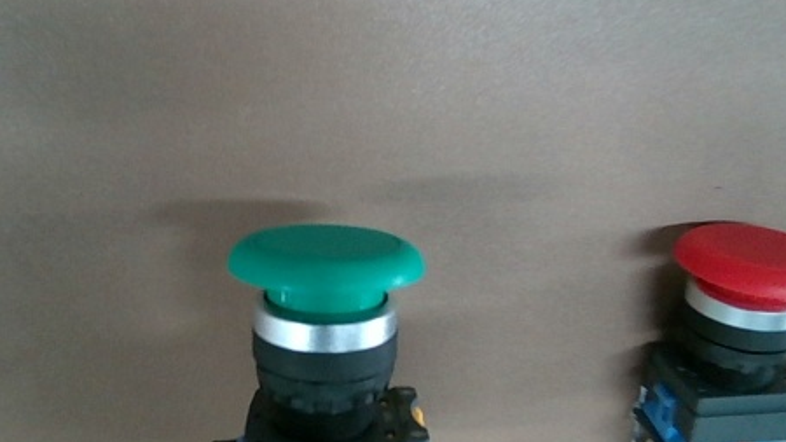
### From the camera's view, to catch the red-capped button seen at 758,269 before it topples sideways into the green-capped button seen at 313,269, put the support on its left or right side?
Left.

### If you guide a person facing the camera toward the red-capped button seen at 758,269 by clock directions, with 12 straight ahead, is it closer to 9 o'clock or 3 o'clock?
9 o'clock.

